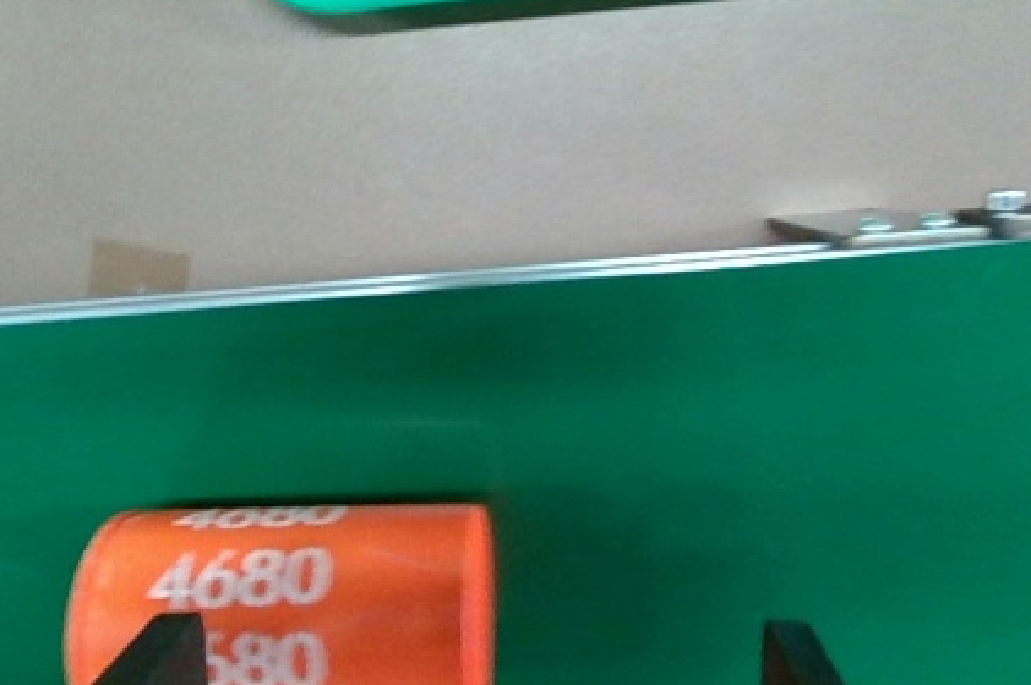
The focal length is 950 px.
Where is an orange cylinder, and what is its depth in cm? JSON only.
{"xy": [282, 607], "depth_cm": 19.0}
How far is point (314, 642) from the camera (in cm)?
18.9
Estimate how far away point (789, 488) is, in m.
0.220
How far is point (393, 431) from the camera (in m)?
0.218
